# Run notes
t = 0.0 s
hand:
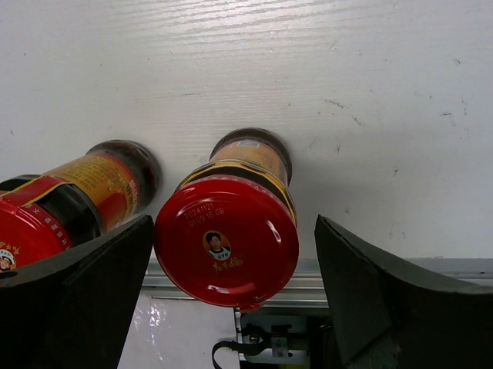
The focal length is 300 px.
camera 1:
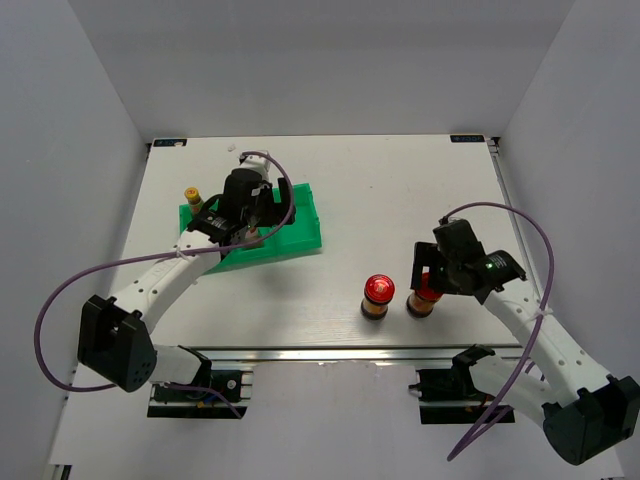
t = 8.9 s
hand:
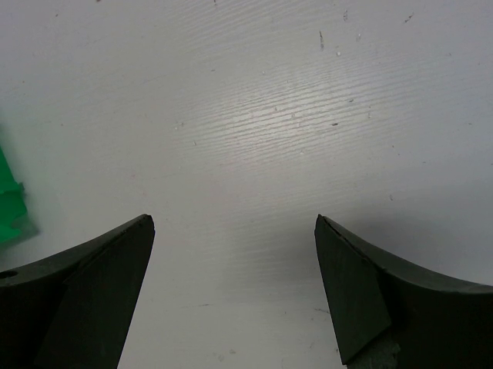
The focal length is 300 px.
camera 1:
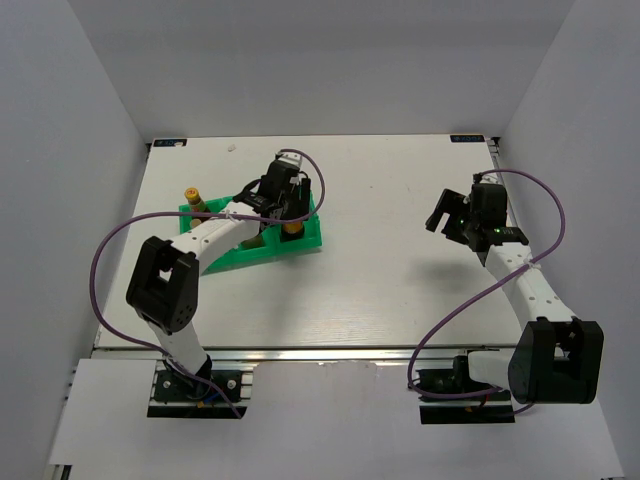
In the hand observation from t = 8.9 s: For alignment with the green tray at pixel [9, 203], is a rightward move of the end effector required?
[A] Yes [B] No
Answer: B
